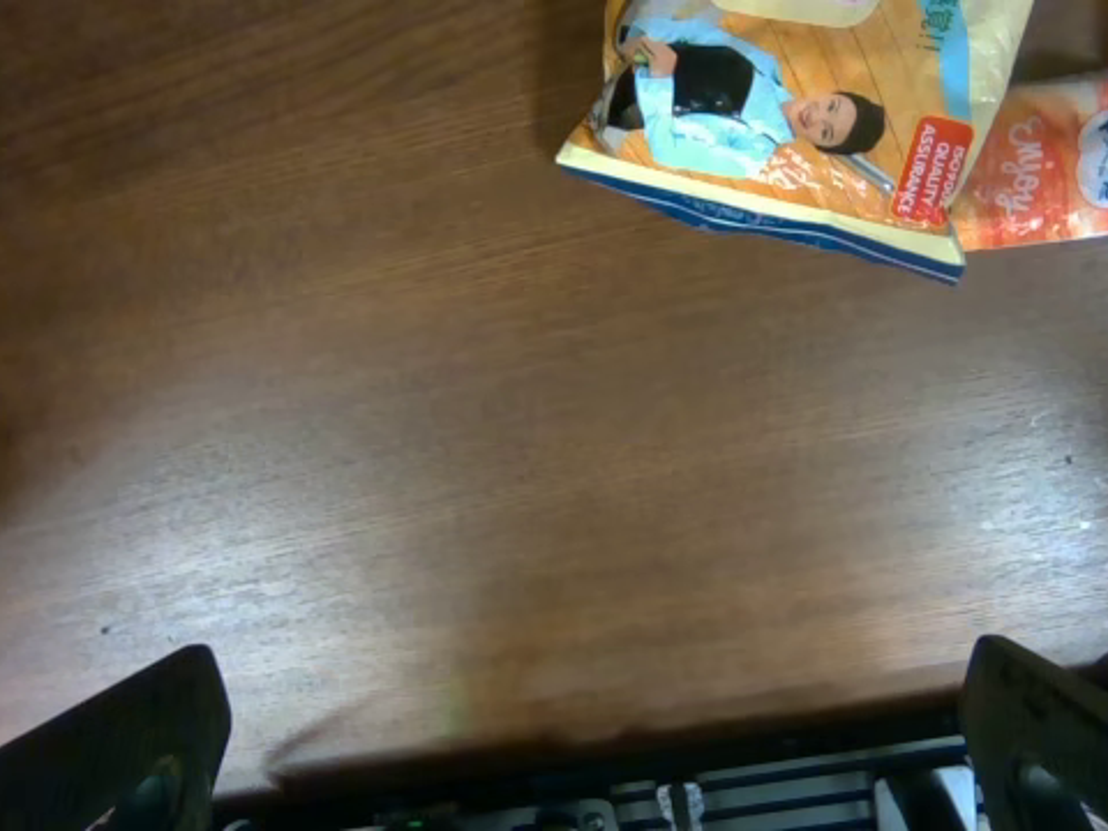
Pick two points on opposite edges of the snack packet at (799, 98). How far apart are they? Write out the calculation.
Actual span ≈ 11.4 cm
Edges: (604, 56), (979, 138)
Apparent span = √((979 - 604)² + (138 - 56)²) = 384 px
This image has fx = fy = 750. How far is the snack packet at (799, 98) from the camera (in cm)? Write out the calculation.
Distance = focal length · actual span / apparent span = 750 · 11.4 / 384 = 22.3 cm
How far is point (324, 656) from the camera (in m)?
0.37
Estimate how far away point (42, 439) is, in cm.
33.0
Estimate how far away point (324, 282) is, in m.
0.30
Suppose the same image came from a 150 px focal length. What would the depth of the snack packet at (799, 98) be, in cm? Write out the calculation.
Distance = focal length · actual span / apparent span = 150 · 11.4 / 384 = 4.5 cm
